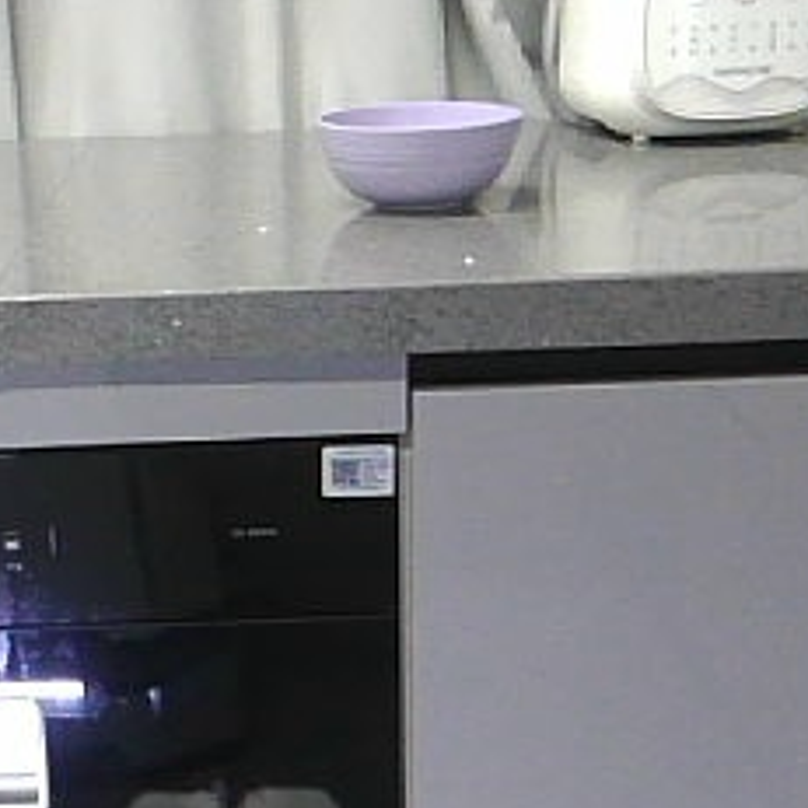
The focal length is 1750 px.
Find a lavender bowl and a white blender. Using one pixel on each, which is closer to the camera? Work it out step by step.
Lavender bowl: pixel (421, 155), depth ≈ 108.9 cm
White blender: pixel (701, 8), depth ≈ 130.7 cm
Depths: 108.9 < 130.7
Closer: lavender bowl
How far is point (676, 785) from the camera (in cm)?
105.5
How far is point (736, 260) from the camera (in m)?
0.958
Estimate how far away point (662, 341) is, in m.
0.947
